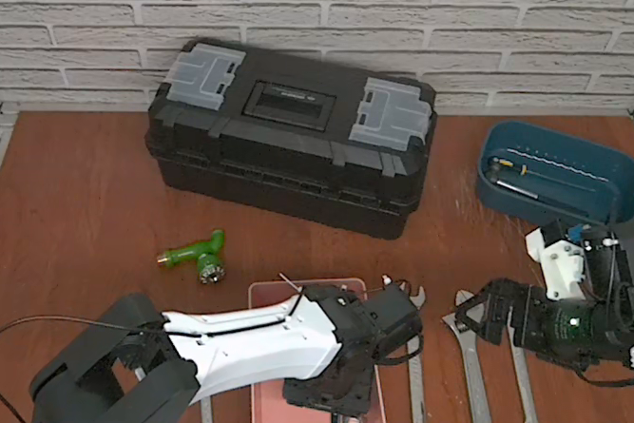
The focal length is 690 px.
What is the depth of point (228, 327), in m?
0.56
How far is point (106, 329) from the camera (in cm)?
51.3
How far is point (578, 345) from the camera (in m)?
0.66
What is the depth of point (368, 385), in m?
0.80
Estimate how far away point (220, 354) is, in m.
0.53
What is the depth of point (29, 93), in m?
1.24
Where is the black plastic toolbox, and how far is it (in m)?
(233, 125), 0.972 m
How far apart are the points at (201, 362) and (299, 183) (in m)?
0.50
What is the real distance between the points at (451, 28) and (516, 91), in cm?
20.1
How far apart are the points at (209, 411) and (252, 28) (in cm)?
60.6
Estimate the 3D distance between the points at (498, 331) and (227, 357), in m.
0.31
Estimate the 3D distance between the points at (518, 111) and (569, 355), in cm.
67.7
